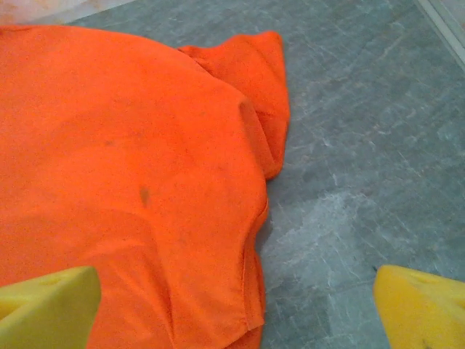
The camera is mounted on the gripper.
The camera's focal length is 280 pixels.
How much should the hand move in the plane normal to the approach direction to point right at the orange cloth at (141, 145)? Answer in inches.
Left 4.4 in, down 1.8 in.

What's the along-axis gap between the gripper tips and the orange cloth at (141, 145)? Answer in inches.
Approximately 9.7 in.

